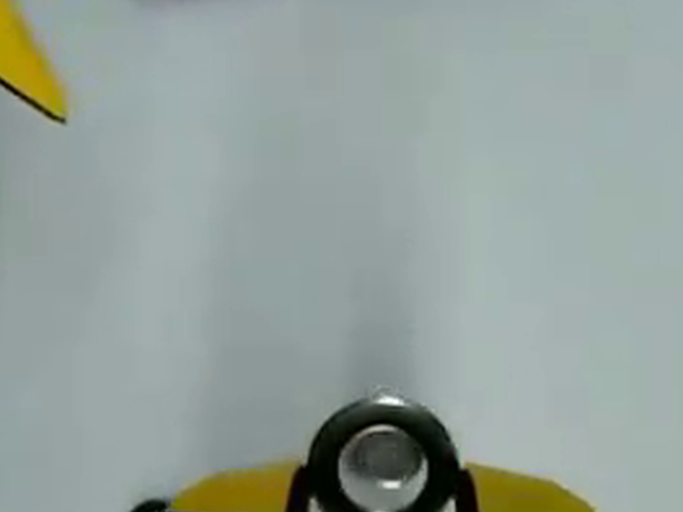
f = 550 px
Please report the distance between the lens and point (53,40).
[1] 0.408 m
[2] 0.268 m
2
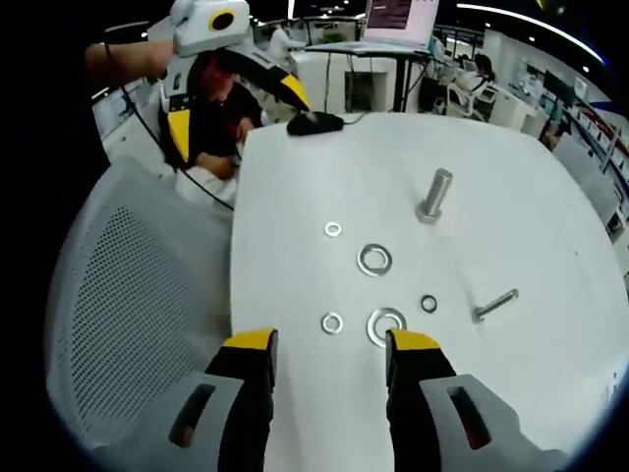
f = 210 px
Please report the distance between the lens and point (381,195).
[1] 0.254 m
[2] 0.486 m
1
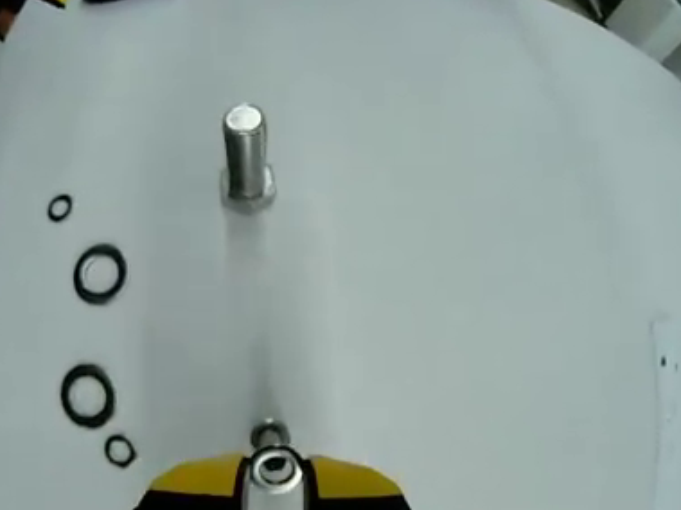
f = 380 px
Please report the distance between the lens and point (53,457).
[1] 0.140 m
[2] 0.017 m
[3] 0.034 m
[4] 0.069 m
1
